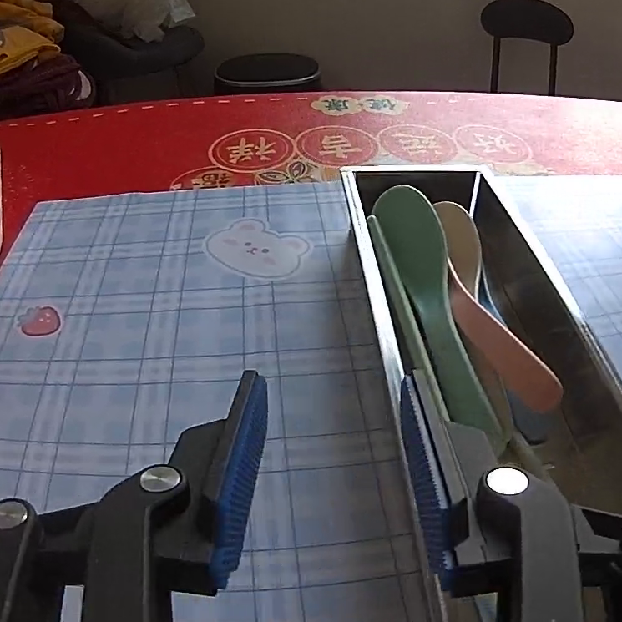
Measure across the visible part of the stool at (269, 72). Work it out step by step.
Real size ≈ 22.6 cm
Edge pixels: (215, 74), (320, 71)
Size in the image = √((320 - 215)² + (74 - 71)²) = 105 px
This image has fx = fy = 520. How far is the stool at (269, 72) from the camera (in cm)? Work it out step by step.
Depth = focal length · real size / size in the image = 520 · 22.6 / 105 = 111.9 cm
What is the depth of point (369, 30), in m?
1.18
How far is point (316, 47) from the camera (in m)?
1.18
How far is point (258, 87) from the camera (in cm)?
99.7
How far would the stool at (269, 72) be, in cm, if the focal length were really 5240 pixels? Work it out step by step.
Depth = focal length · real size / size in the image = 5240 · 22.6 / 105 = 1127.8 cm
